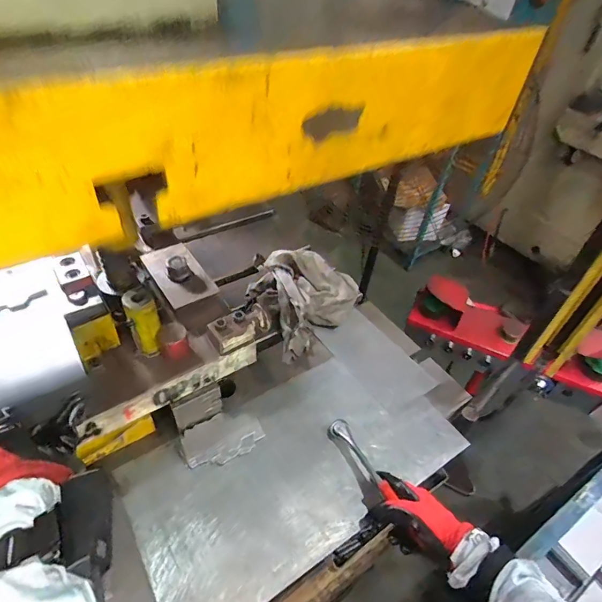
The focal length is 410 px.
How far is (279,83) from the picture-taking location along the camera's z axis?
24.5cm

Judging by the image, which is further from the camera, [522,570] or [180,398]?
[180,398]

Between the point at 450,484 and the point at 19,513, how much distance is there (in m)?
1.686

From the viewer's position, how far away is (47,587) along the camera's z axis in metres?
0.273

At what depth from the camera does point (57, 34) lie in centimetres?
23.3

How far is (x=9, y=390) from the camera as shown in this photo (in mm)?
441

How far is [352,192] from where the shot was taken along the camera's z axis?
2.664m

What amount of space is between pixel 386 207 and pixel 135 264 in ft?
6.659

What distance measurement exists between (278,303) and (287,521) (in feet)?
1.309

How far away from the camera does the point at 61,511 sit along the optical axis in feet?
0.988

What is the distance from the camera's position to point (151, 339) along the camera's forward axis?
58.5 cm

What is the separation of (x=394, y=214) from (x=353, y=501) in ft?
6.846

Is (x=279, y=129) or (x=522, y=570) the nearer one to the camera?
(x=279, y=129)

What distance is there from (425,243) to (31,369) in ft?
7.856

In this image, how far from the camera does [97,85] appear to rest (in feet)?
0.639

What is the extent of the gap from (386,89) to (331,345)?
0.555 meters

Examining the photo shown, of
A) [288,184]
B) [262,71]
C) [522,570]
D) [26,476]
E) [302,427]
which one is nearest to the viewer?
[262,71]

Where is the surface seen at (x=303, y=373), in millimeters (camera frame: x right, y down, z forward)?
(5, 134, 755)

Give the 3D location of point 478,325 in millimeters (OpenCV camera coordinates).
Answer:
(516, 71, 1180)

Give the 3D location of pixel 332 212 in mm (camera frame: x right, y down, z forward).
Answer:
(224, -629, 2901)

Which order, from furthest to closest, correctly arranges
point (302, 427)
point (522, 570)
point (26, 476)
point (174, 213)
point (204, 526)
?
point (302, 427)
point (204, 526)
point (522, 570)
point (26, 476)
point (174, 213)

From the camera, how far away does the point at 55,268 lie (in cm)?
57.2
